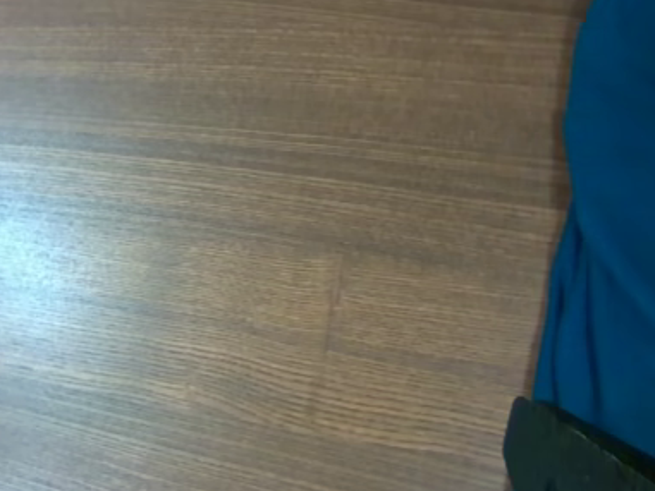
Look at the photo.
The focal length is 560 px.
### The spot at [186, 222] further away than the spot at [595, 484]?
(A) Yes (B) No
(A)

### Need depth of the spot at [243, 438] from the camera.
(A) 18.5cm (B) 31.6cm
(B)

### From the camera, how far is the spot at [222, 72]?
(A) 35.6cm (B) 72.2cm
(A)

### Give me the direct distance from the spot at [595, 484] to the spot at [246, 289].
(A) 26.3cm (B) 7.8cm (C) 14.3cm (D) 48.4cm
(A)

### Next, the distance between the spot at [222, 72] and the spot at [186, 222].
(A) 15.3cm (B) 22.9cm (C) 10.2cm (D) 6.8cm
(C)

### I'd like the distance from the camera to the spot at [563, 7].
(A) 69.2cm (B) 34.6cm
(B)

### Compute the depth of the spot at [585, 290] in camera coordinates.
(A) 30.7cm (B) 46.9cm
(A)

